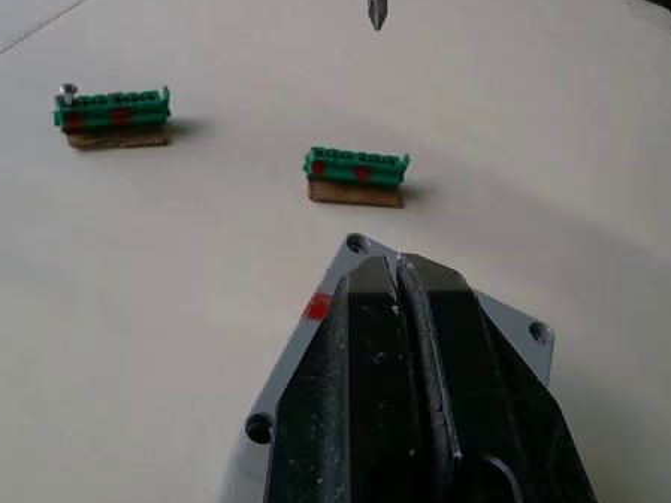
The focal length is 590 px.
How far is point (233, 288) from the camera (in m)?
0.229
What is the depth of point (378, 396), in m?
0.063
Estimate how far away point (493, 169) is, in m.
0.321
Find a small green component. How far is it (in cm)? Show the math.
Location: (326, 164)
Edges: (304, 162), (403, 172)
Size in the image = sqrt((403 - 304)^2 + (172 - 162)^2) = 100 px
Real size: about 4.7 cm
Depth = focal length * real size / size in the image = 590 * 4.7 / 100 = 27.7 cm
